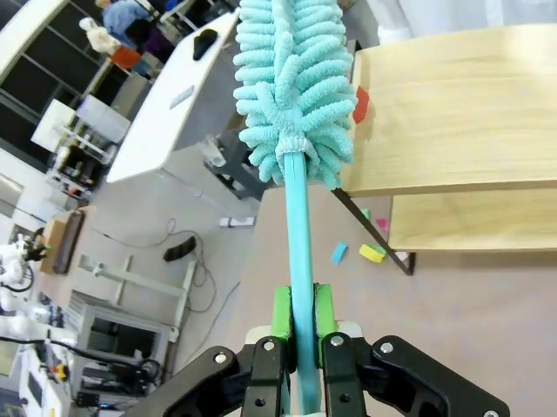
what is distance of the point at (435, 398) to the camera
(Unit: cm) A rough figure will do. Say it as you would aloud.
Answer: Seven centimetres
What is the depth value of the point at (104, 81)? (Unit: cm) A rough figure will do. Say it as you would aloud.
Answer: Five hundred fifty-four centimetres
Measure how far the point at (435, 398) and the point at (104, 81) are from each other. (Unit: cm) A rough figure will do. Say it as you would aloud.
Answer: Seven hundred twenty-six centimetres
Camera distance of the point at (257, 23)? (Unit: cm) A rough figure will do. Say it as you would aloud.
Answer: Fourteen centimetres
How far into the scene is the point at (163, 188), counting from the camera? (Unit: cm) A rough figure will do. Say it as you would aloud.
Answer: Two hundred ninety-seven centimetres
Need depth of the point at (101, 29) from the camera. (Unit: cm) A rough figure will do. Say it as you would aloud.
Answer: Three hundred fifty-six centimetres
